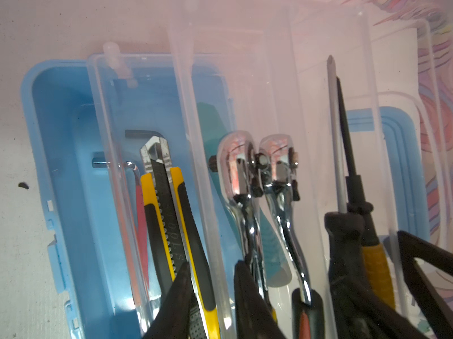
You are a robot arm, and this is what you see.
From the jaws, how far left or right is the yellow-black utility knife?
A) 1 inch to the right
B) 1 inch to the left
B

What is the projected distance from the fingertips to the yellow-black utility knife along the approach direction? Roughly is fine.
1 inch.

